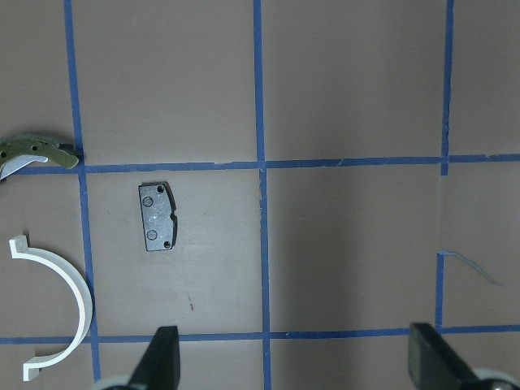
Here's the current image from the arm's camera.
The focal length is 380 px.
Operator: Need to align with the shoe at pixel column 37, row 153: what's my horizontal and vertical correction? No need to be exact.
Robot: 30 centimetres to the left / 8 centimetres up
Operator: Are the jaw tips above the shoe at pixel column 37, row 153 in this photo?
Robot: no
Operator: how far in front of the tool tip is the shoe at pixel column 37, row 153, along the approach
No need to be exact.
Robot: 33 centimetres
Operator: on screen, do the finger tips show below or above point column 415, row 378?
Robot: above
